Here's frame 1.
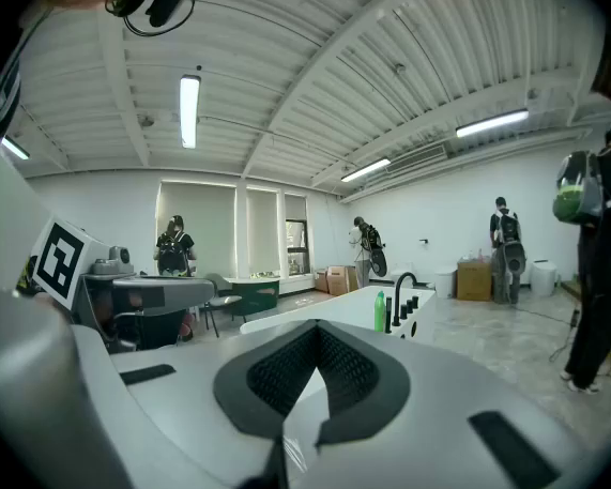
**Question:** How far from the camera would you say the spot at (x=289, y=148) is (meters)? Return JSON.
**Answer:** {"value_m": 2.60}

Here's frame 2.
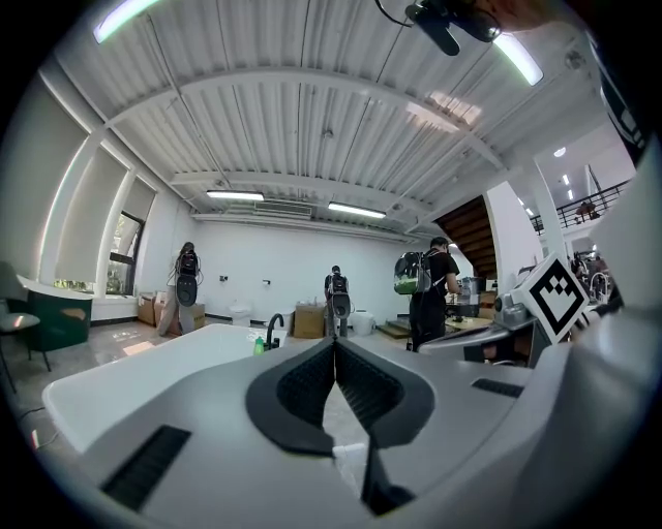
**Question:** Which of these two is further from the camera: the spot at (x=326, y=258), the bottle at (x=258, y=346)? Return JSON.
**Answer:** {"value": "spot at (x=326, y=258)"}

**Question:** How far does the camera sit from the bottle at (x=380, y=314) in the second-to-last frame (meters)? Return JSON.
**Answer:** {"value_m": 0.64}

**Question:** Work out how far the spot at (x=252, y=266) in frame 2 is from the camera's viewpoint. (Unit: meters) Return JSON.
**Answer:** {"value_m": 3.50}

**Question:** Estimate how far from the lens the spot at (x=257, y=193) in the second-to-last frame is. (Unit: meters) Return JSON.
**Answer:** {"value_m": 3.53}

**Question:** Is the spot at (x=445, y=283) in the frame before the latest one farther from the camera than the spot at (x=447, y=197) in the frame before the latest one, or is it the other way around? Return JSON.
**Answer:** {"value": "spot at (x=447, y=197) in the frame before the latest one"}

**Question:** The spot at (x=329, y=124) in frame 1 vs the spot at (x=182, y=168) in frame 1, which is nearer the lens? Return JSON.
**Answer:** {"value": "spot at (x=329, y=124) in frame 1"}

